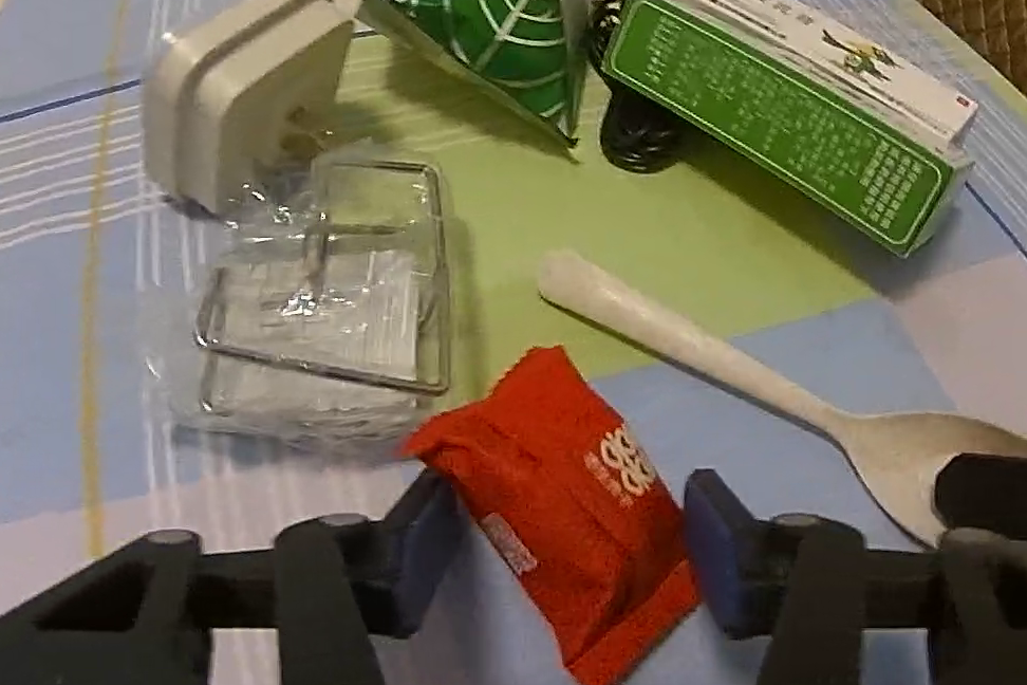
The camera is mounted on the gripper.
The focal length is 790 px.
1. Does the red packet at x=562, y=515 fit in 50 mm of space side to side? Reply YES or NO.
YES
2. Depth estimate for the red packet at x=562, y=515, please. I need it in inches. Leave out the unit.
5.5
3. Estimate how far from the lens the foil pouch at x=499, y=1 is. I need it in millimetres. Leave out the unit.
248
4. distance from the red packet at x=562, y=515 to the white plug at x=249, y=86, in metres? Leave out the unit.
0.131
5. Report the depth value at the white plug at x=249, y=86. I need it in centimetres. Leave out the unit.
18.4
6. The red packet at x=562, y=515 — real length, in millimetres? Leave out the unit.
61
